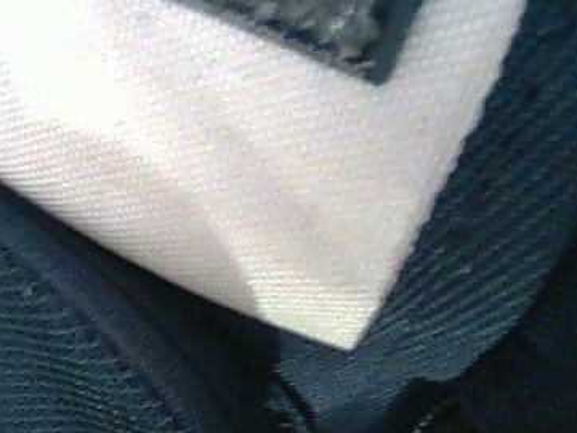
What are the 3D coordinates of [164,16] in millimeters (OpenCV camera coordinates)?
(-13, -20, 65)

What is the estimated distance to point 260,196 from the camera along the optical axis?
0.236 ft

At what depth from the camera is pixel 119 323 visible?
0.079 metres

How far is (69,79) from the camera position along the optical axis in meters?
0.071

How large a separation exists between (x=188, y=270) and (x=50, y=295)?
0.018m

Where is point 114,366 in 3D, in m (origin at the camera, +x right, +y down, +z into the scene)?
(-0.022, 0.019, 0.079)

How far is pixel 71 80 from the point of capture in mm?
71

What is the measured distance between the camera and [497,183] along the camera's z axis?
66mm

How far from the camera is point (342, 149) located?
2.66 inches

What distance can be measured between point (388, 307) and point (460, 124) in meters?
0.024

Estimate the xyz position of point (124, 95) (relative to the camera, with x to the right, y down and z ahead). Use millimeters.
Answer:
(-18, -13, 70)

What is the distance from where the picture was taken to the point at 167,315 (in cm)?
8.3

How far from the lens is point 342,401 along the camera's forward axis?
8.6 cm

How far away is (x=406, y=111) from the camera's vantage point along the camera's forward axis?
0.212 ft

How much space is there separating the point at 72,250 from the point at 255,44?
0.038 metres

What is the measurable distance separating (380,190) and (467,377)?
0.100ft

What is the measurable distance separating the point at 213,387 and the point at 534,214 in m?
0.045

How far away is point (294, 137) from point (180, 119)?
0.013 metres

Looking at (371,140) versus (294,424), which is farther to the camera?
(294,424)
